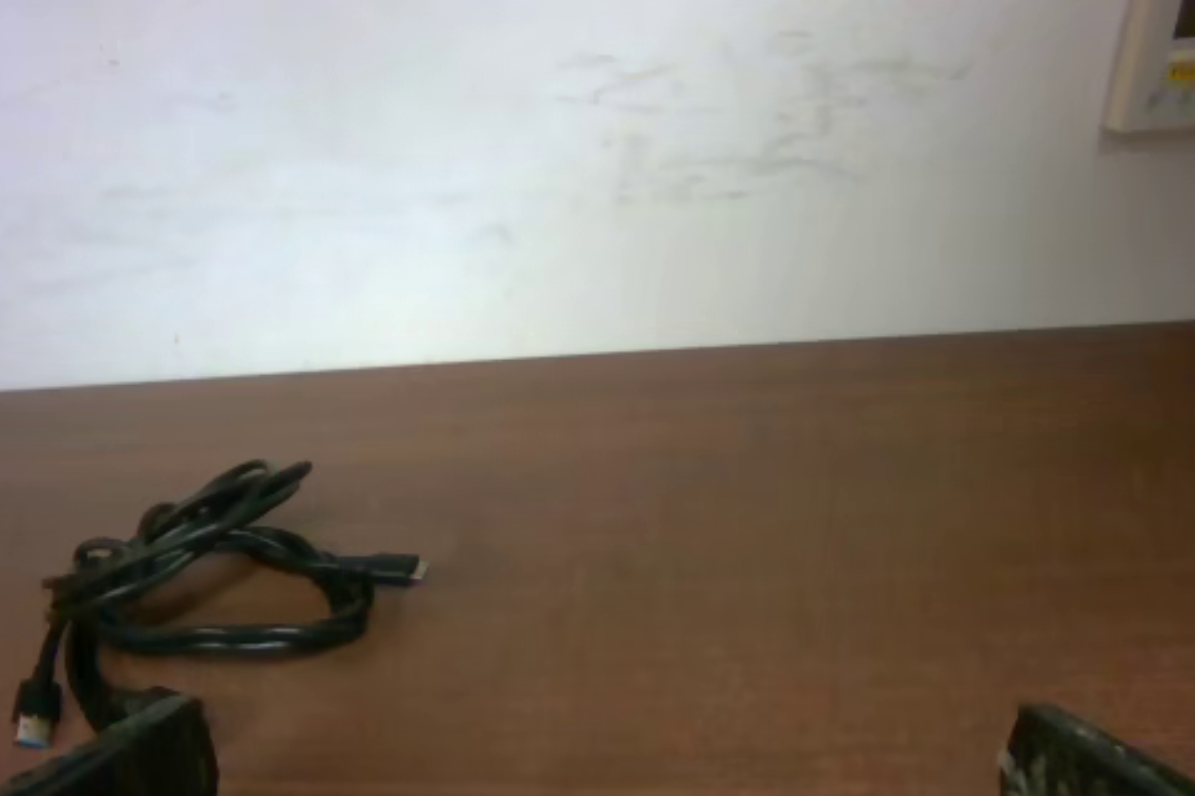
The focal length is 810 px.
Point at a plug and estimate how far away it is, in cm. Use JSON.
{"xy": [38, 697], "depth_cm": 33.4}
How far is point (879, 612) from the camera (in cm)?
35.9
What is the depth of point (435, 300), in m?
0.62
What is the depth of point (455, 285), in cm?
61.1
